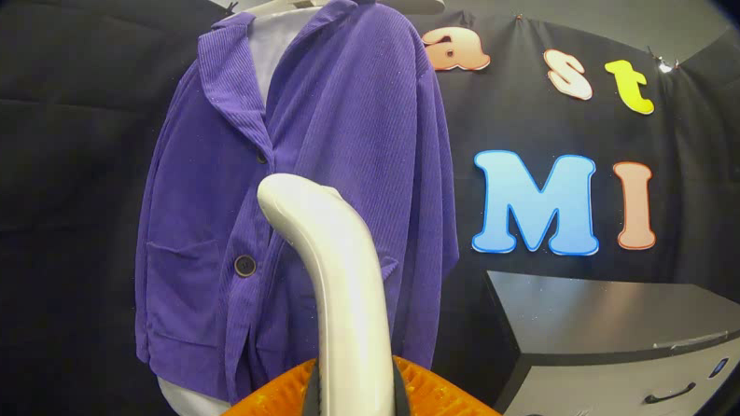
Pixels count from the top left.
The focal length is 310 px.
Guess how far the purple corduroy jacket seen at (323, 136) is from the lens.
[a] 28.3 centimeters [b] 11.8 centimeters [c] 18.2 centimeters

a

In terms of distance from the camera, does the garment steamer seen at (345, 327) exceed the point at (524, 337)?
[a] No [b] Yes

a

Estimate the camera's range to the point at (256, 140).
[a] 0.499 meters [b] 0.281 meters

b

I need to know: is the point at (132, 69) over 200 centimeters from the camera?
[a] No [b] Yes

a

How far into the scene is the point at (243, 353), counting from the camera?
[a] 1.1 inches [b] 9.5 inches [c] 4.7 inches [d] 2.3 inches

b

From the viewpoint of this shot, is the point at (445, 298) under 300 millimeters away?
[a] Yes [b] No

b

